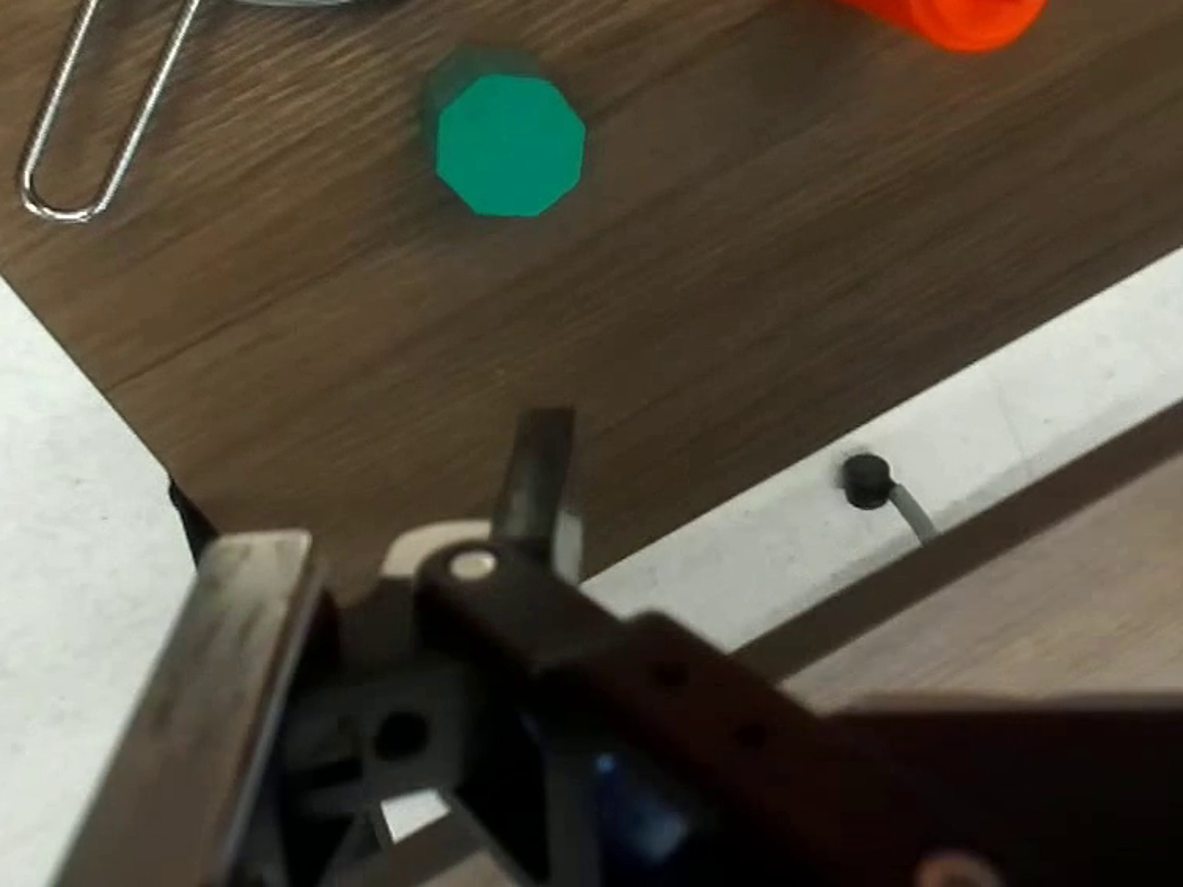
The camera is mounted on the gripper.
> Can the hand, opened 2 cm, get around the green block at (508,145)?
No.
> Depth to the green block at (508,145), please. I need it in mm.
Approximately 285 mm.
